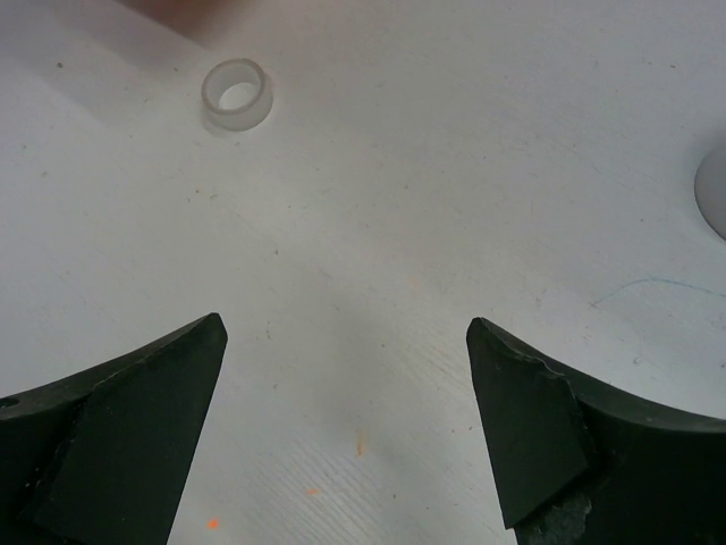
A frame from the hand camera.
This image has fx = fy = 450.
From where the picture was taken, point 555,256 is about 28.4 centimeters away.
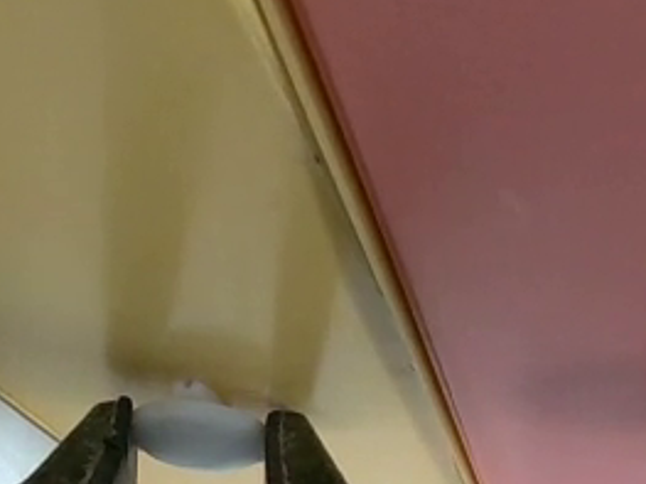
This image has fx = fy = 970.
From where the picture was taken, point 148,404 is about 14.2 centimeters away.
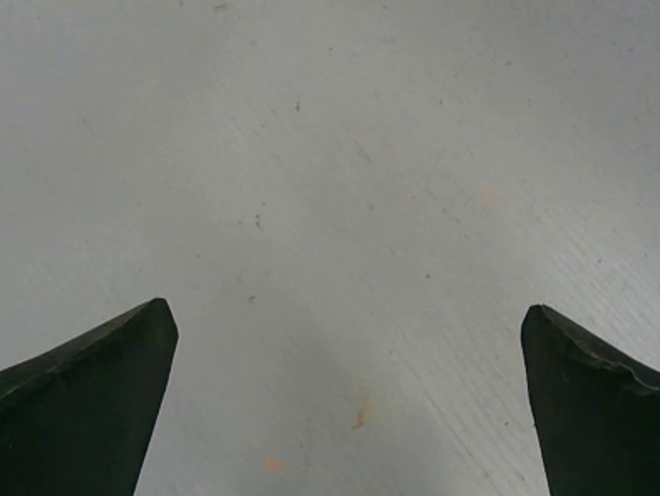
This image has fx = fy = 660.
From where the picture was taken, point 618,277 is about 26.3 centimeters away.
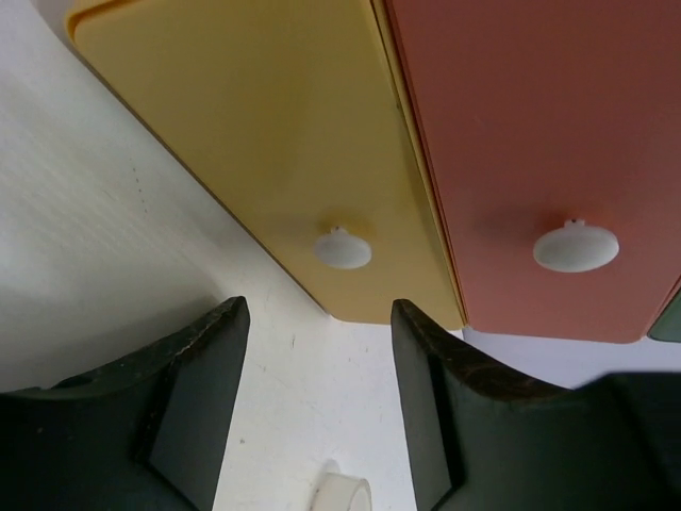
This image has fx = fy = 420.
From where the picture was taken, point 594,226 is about 11.2 centimeters away.
